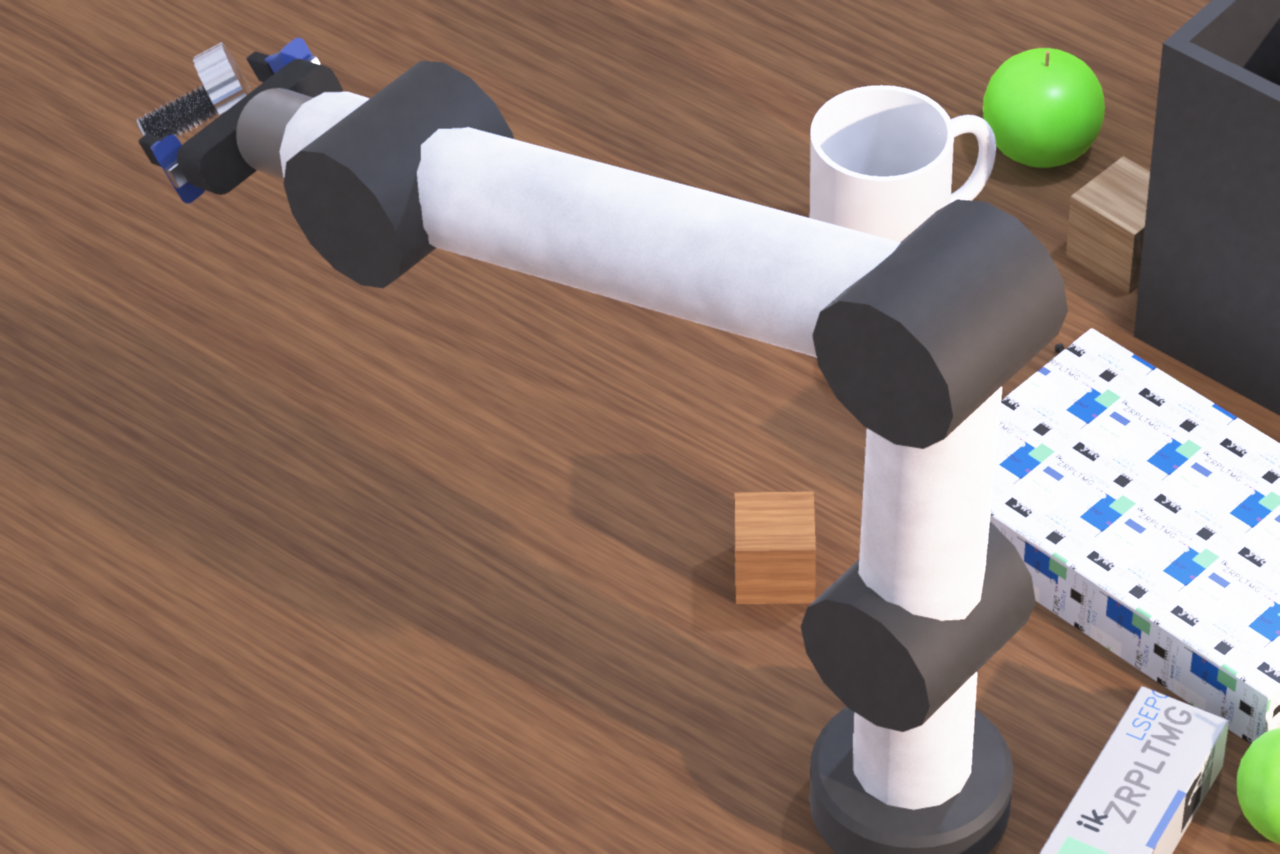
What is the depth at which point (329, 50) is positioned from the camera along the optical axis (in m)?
2.38

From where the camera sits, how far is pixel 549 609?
2048 millimetres

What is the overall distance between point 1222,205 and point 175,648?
616mm

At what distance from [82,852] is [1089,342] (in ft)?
2.04

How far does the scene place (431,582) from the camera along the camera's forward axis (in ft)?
6.77

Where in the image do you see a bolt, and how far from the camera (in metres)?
[201, 101], 2.019 metres

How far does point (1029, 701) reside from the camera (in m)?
2.00

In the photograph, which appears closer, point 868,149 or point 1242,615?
point 1242,615

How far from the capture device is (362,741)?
1.99m

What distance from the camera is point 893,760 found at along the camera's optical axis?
1880mm

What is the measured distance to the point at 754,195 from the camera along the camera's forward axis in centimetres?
227.4

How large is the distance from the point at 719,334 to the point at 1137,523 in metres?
0.30

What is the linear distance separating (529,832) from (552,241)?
342 millimetres

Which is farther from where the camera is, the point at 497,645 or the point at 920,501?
the point at 497,645

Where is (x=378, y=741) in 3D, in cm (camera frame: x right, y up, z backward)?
(-13.7, -16.5, -198.7)

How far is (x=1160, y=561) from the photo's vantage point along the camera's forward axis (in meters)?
2.00

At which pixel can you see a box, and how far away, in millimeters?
(1148, 525), 2021 millimeters

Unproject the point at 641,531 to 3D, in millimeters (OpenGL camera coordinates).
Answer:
(1, -57, -2087)
